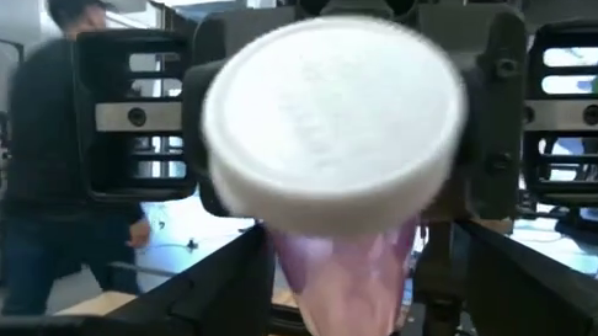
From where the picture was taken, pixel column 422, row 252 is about 56 cm away.
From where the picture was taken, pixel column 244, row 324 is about 8 cm away.
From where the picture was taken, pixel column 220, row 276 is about 7 cm away.
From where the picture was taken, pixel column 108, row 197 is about 14 cm away.
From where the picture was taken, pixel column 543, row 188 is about 13 cm away.
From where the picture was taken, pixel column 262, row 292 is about 9 cm away.
